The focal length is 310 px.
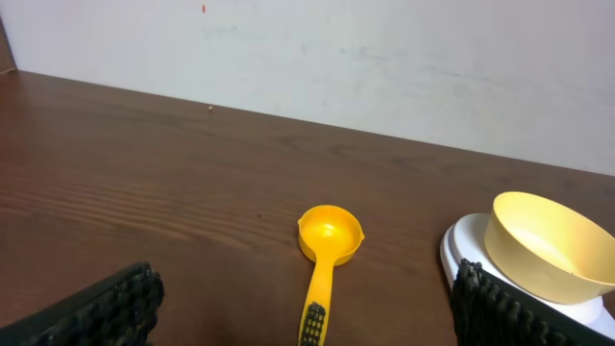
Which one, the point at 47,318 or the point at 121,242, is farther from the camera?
the point at 121,242

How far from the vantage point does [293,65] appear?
563 mm

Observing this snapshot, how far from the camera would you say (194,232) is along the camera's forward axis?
32.1cm

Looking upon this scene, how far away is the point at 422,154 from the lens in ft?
1.910

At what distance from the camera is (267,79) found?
577mm

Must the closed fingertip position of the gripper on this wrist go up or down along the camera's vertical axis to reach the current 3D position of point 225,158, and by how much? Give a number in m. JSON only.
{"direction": "up", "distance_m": 0.056}

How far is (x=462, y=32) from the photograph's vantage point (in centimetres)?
52.5

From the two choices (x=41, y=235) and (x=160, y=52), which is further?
(x=160, y=52)

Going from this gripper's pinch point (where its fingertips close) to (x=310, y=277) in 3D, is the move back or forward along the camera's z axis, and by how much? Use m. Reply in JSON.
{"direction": "forward", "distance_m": 0.204}

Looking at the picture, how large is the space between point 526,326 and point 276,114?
0.576 m

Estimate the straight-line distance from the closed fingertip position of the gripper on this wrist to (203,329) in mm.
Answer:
186

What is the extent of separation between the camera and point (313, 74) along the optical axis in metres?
0.570

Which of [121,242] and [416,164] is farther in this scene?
[416,164]

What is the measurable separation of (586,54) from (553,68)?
0.171 ft

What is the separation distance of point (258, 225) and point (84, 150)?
0.853 feet

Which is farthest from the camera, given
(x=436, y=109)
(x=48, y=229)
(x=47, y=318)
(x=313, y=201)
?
(x=436, y=109)

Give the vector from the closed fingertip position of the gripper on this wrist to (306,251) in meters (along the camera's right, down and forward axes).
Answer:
(-0.003, 0.045, 0.221)

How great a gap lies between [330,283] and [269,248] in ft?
0.242

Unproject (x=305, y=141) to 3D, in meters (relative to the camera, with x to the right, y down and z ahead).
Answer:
(-0.008, -0.054, 0.539)

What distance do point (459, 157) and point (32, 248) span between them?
634 millimetres

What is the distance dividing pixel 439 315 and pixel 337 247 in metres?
0.114

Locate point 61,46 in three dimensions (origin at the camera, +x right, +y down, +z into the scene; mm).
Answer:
(-451, -230, 560)

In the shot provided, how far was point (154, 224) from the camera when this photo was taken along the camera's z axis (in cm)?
31.8

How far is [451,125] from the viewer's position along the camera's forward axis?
0.612 meters

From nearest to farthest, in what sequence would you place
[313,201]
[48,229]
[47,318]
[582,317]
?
[47,318] < [582,317] < [48,229] < [313,201]

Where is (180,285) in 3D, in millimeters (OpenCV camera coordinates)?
(-111, 96, 266)

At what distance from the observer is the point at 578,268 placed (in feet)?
0.982
